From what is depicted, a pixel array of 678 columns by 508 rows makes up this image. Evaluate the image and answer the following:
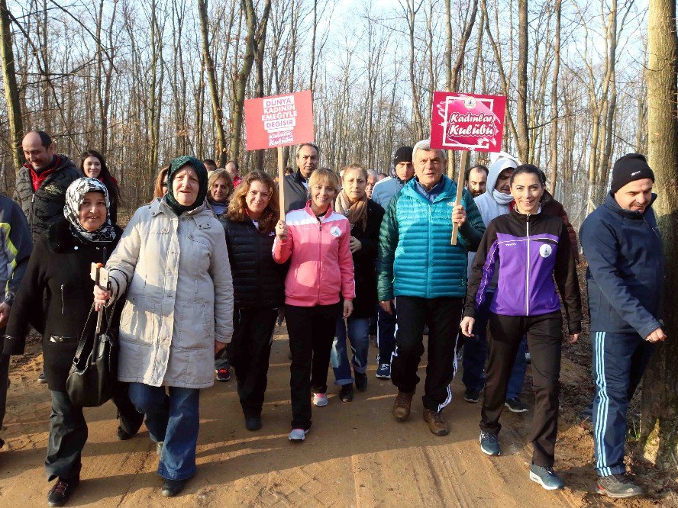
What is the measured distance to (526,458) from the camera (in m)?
3.67

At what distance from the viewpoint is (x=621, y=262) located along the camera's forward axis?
325 centimetres

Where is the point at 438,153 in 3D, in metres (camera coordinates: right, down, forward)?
(0.83, -0.84, 3.96)

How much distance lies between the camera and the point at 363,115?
3584cm

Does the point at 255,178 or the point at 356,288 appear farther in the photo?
the point at 356,288

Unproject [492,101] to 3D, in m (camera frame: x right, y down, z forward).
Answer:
(1.29, -1.29, 3.99)

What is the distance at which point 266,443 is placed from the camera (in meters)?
3.83

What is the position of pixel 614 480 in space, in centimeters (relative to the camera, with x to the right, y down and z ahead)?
(184, 151, 315)

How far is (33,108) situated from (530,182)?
17.5m

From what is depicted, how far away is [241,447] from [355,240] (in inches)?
79.7

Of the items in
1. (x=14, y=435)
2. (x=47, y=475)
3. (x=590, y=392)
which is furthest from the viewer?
(x=590, y=392)

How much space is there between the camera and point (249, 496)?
3.17 m

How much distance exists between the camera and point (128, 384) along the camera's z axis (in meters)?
3.31

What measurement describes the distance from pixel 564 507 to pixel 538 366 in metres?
0.90

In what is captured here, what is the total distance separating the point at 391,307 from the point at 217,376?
1.99m

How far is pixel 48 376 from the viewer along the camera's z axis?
3.05 meters

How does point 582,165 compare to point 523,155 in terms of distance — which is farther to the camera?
point 582,165

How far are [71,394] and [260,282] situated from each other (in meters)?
1.50

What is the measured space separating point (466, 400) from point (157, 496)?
2883 mm

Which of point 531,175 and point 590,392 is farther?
point 590,392

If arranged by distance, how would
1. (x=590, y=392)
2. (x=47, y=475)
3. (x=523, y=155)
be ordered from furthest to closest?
1. (x=523, y=155)
2. (x=590, y=392)
3. (x=47, y=475)

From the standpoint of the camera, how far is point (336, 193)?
3.95 meters

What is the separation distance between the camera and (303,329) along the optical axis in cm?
390
